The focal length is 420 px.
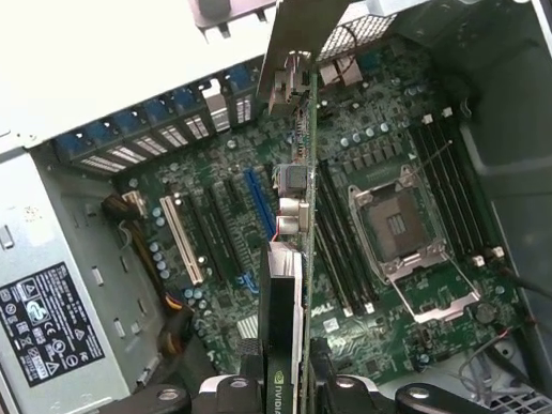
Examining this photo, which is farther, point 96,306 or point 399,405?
point 96,306

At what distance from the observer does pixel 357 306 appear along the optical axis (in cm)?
40.0

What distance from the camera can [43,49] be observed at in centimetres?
40.9

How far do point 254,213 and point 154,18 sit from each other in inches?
8.57

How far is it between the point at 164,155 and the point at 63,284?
0.178 m

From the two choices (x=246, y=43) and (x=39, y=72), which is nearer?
(x=246, y=43)

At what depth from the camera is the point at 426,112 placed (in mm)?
413

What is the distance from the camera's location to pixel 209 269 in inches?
15.68

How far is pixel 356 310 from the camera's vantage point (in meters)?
0.392

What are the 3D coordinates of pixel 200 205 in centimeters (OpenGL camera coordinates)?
(-7.2, 0.1, -39.9)

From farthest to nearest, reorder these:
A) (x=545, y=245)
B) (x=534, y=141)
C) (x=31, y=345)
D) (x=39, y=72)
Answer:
(x=39, y=72) > (x=545, y=245) > (x=534, y=141) > (x=31, y=345)

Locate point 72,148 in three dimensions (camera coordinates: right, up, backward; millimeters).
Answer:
(-138, 40, -283)

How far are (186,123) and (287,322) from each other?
0.224 metres

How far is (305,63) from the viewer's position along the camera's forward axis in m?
0.143

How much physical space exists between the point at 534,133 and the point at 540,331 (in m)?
0.207

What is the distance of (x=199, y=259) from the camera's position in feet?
1.280

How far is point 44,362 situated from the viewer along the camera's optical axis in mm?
249

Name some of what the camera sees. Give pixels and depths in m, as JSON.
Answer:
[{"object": "bracket", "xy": [310, 4], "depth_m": 0.113}, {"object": "gpu", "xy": [284, 316], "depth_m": 0.133}]
